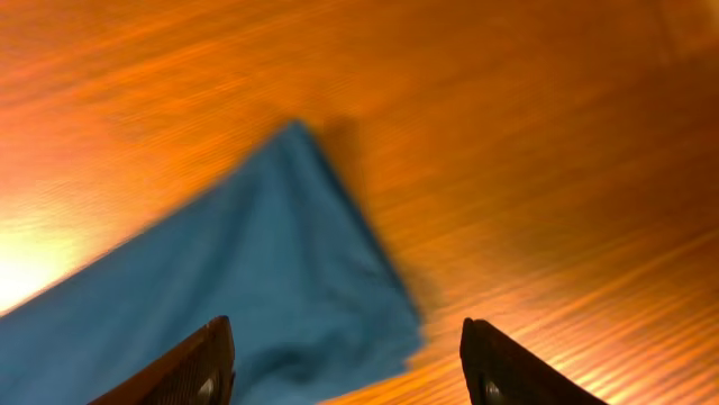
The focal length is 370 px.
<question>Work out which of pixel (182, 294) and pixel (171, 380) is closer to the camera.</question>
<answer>pixel (171, 380)</answer>
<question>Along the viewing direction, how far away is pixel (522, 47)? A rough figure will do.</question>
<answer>~248 millimetres</answer>
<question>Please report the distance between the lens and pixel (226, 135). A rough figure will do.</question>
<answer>~234 millimetres</answer>
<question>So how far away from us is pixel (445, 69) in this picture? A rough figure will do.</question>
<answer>~244 millimetres</answer>
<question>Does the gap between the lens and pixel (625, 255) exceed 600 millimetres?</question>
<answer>no</answer>
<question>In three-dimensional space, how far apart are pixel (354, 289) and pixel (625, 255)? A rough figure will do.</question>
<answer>~189 millimetres</answer>
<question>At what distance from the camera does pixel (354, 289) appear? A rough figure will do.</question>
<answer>~238 millimetres</answer>
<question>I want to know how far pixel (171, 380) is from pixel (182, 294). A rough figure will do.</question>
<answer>~188 millimetres</answer>
